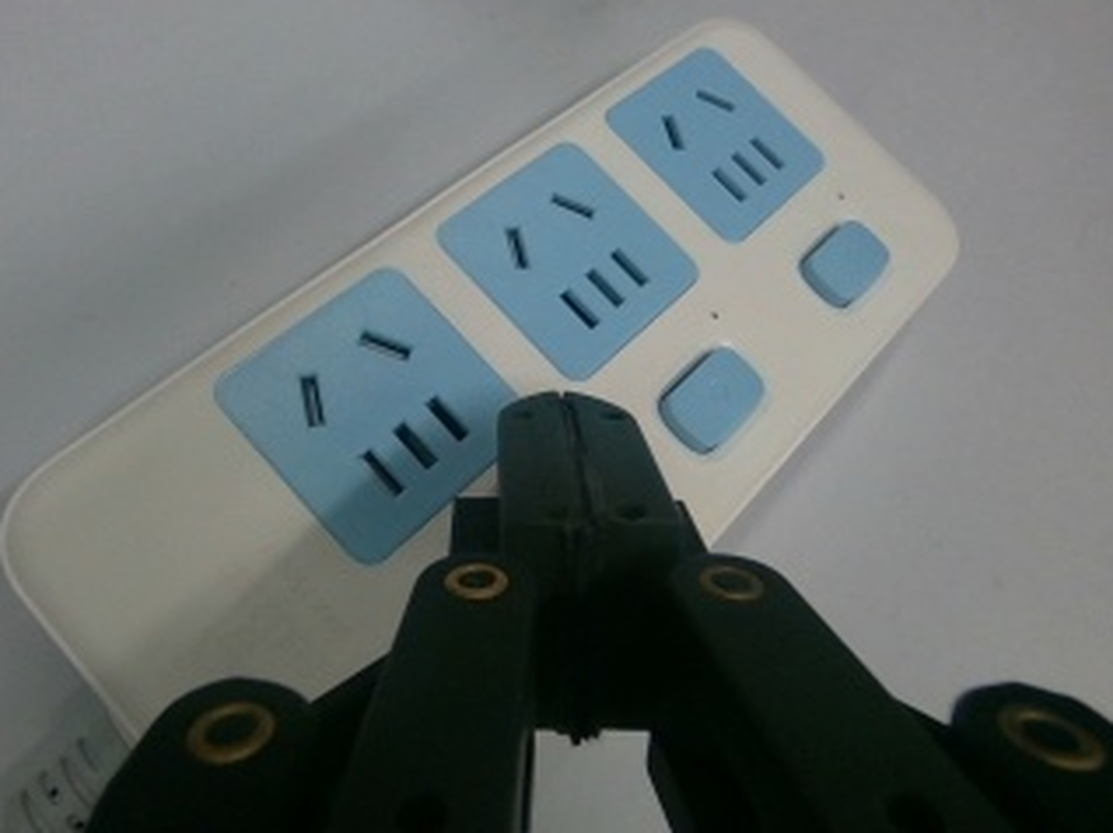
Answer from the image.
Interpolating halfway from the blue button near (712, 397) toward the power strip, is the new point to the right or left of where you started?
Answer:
Left
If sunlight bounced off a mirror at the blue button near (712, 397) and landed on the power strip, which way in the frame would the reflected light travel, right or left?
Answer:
Left
